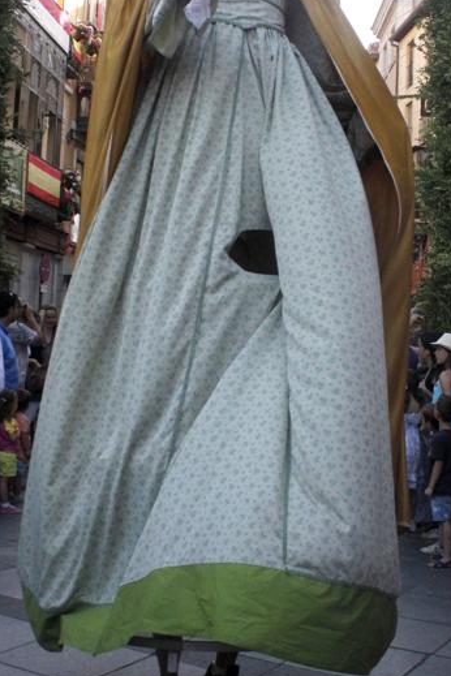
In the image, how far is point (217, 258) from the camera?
2.76 metres

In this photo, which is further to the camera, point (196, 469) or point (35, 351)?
point (35, 351)

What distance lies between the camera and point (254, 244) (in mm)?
3009

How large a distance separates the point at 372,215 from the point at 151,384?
38.0 inches

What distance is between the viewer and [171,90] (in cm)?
304

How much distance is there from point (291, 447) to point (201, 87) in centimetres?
117

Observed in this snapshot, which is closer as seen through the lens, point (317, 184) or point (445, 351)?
point (317, 184)

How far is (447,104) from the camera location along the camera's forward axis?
30.8 feet

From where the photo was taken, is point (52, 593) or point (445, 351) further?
point (445, 351)

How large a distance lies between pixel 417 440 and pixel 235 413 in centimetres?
636

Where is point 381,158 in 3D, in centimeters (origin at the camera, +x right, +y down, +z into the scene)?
(49, -56, 321)

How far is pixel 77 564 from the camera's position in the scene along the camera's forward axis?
2708 mm

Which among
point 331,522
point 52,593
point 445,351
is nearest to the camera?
point 331,522

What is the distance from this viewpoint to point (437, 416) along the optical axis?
26.1 feet

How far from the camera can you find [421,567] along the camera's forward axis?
712 centimetres

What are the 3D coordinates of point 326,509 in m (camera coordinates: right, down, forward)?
(0.22, 0.37, 2.26)

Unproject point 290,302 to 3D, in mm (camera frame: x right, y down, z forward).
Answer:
(161, -89, 2582)

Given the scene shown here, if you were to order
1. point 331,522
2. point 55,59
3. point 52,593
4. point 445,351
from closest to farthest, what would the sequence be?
point 331,522 → point 52,593 → point 445,351 → point 55,59

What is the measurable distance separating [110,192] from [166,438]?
76 cm

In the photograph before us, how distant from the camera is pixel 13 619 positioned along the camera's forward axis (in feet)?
15.4

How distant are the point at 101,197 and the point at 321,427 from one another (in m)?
1.06

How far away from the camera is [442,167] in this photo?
9362mm

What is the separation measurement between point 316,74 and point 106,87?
2.29 ft
